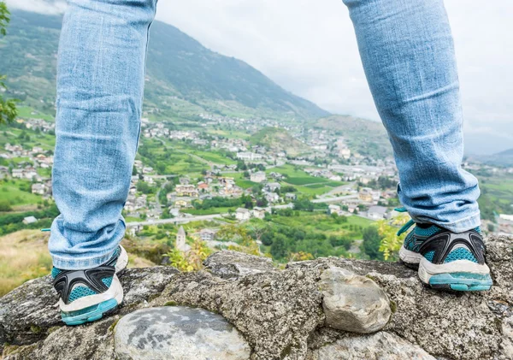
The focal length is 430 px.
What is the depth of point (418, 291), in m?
0.609
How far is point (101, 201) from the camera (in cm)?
55.2
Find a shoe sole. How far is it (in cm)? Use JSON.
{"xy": [449, 273], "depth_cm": 57.2}
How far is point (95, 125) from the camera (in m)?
0.539
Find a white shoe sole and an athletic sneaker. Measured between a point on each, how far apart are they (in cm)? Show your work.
White shoe sole: at (450, 268), depth ~ 57.0 cm
Athletic sneaker: at (446, 257), depth ~ 57.2 cm
Gap in the image plane ~ 1.5 cm
Depth gap = 57.2 - 57.0 = 0.2 cm
Distance = sqrt(gap in the image plane**2 + depth gap**2) = sqrt(1.5**2 + 0.2**2) = 1.5 cm
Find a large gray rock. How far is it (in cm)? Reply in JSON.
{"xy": [353, 302], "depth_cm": 56.5}
